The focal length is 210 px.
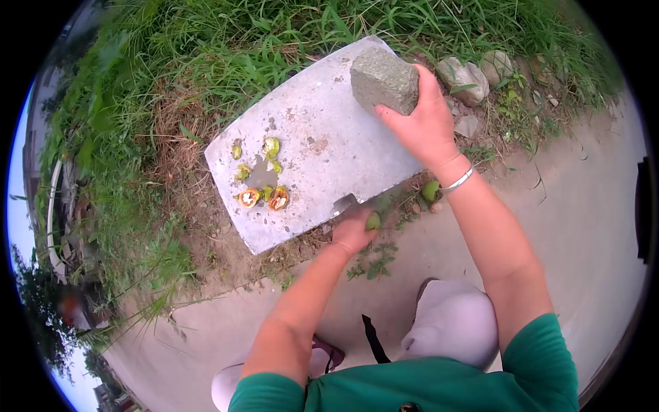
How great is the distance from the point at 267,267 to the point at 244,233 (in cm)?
27.1

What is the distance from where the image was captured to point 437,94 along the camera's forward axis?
193 mm

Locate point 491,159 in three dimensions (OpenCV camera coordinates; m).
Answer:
(0.438, -0.138, 0.434)

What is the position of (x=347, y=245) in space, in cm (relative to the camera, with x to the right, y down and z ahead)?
(3.3, 6.8, 39.9)

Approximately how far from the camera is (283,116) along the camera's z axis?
0.335m

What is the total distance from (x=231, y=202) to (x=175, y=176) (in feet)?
1.527

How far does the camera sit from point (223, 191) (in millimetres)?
386

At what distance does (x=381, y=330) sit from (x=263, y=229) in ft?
1.568

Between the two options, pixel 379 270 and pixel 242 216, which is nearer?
pixel 242 216

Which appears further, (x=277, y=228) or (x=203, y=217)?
(x=203, y=217)

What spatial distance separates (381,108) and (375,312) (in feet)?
1.781

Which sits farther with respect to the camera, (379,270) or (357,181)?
(379,270)

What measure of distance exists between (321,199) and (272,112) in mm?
180

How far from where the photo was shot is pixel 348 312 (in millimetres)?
579

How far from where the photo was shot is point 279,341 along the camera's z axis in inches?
8.96

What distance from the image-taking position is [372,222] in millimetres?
452

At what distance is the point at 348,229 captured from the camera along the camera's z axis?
1.384ft

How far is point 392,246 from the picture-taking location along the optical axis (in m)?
0.527

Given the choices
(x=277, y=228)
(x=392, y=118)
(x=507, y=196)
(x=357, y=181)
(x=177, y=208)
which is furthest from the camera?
(x=177, y=208)

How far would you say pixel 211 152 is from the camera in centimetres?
38.5

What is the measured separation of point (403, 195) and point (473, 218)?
30.2cm

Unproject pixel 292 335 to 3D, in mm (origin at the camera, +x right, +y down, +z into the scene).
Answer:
(-51, 173, 251)

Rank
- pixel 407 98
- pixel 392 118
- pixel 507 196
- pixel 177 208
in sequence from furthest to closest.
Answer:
pixel 177 208, pixel 507 196, pixel 392 118, pixel 407 98
